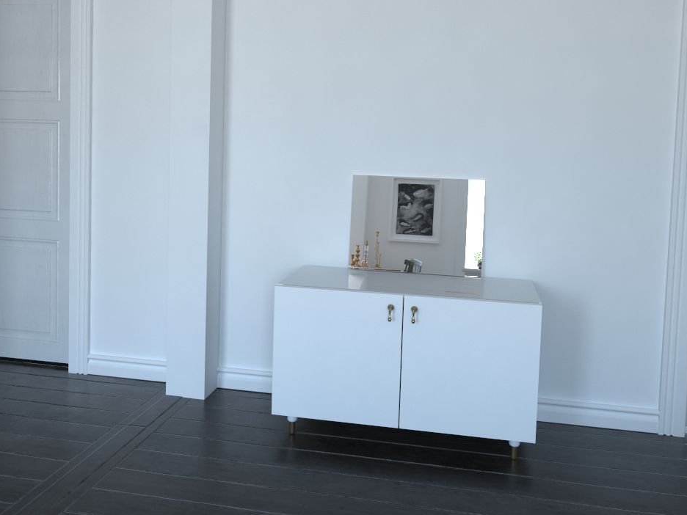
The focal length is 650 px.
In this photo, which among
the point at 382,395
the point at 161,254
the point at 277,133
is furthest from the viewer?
the point at 161,254

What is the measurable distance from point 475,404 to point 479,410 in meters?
0.03

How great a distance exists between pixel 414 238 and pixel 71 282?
2.03 meters

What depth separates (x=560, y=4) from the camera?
3.11 metres

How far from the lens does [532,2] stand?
3132mm

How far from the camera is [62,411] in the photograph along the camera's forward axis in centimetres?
340

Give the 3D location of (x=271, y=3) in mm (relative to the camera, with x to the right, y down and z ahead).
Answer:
(-389, -1376, 3386)

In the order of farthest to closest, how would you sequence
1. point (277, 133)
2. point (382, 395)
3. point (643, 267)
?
1. point (277, 133)
2. point (643, 267)
3. point (382, 395)

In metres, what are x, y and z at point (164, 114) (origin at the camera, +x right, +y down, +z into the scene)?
(-1.01, -0.81, 3.60)

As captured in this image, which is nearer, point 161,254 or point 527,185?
point 527,185

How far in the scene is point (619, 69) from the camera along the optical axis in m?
3.11

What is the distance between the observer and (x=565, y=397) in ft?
11.2

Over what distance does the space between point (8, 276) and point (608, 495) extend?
137 inches

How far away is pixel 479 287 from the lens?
8.54 m

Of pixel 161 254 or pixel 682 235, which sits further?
pixel 161 254

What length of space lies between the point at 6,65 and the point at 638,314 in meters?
3.83

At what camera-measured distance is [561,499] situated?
2702mm

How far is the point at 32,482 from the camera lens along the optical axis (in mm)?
2728

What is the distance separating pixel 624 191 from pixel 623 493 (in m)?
1.38

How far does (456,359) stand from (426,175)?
3.25 ft

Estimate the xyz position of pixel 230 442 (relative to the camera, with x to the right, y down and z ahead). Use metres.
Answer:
(-0.53, 0.85, 3.12)

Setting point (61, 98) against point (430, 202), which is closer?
point (430, 202)

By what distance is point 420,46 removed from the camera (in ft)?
10.7
